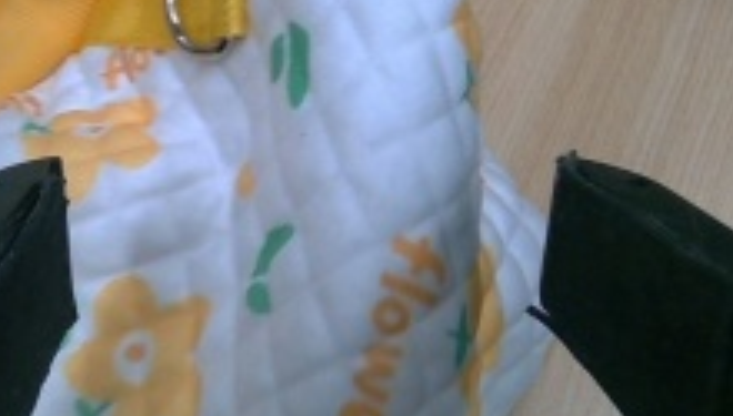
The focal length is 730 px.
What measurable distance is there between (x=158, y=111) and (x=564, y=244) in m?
0.09

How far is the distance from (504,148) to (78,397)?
5.13 inches

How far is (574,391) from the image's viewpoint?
187mm

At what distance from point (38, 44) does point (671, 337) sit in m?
0.14

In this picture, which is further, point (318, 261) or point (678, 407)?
point (318, 261)

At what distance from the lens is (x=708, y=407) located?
0.262ft

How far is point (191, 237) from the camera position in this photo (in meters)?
0.14

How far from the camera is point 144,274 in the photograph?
127 millimetres

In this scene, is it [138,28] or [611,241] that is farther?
[138,28]

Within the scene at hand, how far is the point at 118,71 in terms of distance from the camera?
0.513 feet

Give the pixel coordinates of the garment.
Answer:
(278, 148)

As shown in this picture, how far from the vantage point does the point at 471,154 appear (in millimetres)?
108

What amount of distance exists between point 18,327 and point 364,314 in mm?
48

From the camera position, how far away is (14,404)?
0.08 m

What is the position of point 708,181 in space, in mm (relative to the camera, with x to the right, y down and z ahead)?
(90, -8, 214)

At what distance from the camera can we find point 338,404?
10.7 centimetres

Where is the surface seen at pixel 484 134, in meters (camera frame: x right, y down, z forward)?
(0.031, -0.020, 0.204)

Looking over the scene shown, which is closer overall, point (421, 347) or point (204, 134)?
point (421, 347)
